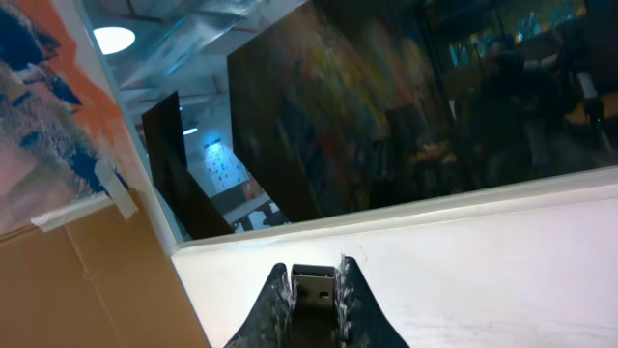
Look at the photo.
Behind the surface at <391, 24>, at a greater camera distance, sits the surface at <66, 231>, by 231 millimeters.
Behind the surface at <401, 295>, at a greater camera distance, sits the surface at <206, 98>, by 216 millimeters.
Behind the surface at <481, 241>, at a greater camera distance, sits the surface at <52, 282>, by 267 millimeters.
